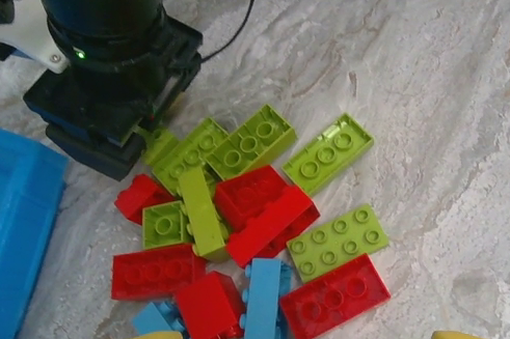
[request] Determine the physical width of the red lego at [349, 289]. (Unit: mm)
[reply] ~32 millimetres
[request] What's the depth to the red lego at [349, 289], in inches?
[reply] ~10.1 inches
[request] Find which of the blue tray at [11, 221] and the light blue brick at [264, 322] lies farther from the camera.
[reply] The blue tray
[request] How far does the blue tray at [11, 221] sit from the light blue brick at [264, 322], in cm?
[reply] ~19.7 centimetres
